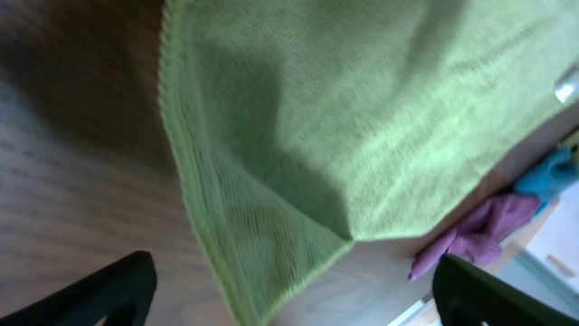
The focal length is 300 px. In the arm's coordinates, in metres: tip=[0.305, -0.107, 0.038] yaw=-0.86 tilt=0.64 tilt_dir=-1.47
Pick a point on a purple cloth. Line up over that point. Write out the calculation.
Purple cloth: pixel (471, 240)
Where the gripper would land: (231, 174)
Offset right in the picture ≈ 0.302 m
Offset up in the picture ≈ -0.272 m
Picture right, in the arm's axes = (cos(yaw), sin(yaw)) = (cos(-0.86), sin(-0.86)) = (0.652, -0.758)
Picture up, in the arm's axes = (-sin(yaw), cos(yaw)) = (0.758, 0.652)
Move = offset right * picture right + offset up * picture up = 0.302 * (0.652, -0.758) + (-0.272) * (0.758, 0.652) = (-0.009, -0.406) m
Target = tip + move = (0.305, -0.107) + (-0.009, -0.406) = (0.296, -0.513) m
Distance to move = sqrt((-0.009)^2 + (-0.406)^2) = 0.406 m
Lined up before the move (within 0.02 m)? 0.406 >= 0.02, so no
